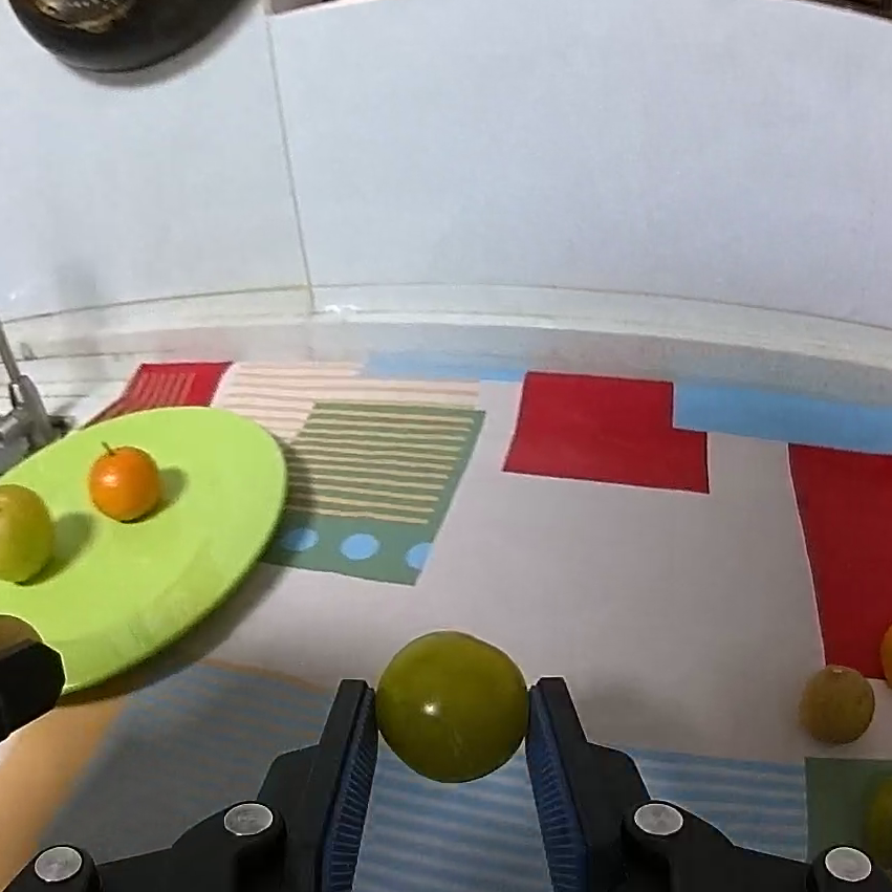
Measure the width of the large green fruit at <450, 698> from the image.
2.8 centimetres.
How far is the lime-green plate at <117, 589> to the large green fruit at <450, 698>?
23.1 centimetres.
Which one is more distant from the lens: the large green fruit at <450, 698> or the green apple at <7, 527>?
The green apple.
